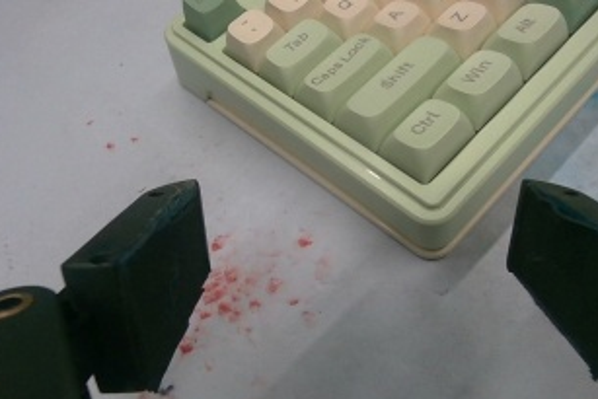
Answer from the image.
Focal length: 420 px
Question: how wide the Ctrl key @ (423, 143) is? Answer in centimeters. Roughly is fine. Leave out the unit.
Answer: 2

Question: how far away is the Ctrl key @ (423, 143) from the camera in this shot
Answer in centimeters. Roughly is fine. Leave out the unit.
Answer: 11

